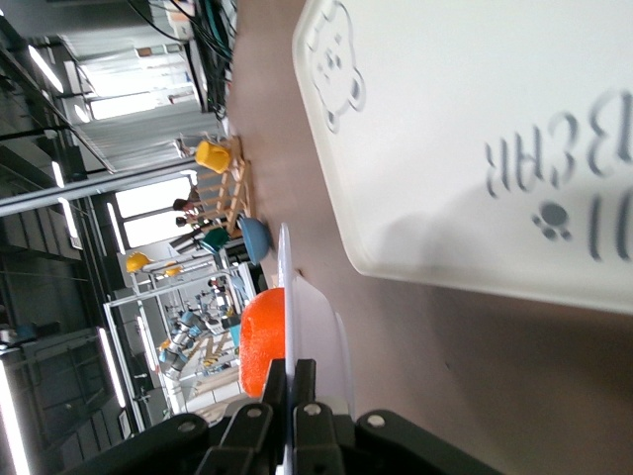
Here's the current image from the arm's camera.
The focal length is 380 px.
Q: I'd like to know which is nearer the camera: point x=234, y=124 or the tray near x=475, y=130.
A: The tray near x=475, y=130
